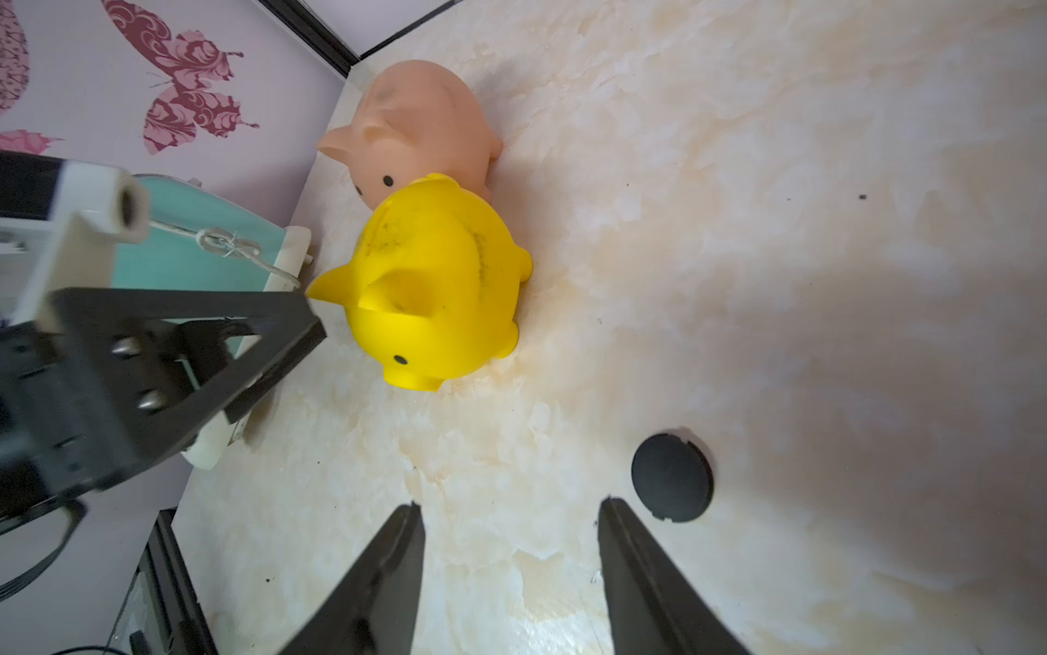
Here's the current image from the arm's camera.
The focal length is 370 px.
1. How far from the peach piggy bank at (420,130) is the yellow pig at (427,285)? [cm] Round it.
About 12 cm.
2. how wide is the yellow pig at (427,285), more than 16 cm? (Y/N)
N.
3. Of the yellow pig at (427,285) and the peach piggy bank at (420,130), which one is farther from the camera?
The peach piggy bank.
